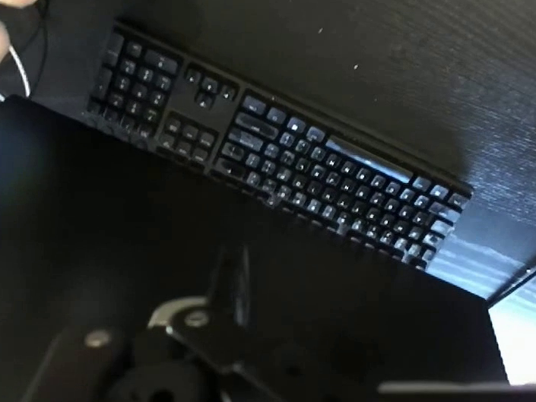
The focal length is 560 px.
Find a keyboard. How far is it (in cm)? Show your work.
Pixel: (288, 151)
Endpoints: (97, 71), (455, 226)
Apparent size = sqrt((455 - 97)^2 + (226 - 71)^2) = 390 px
True size ≈ 43.1 cm
Distance from the camera = focal length * true size / apparent size = 560 * 43.1 / 390 = 61.9 cm
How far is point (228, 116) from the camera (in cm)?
59.7
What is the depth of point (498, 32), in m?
0.57
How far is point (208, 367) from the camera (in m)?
0.10
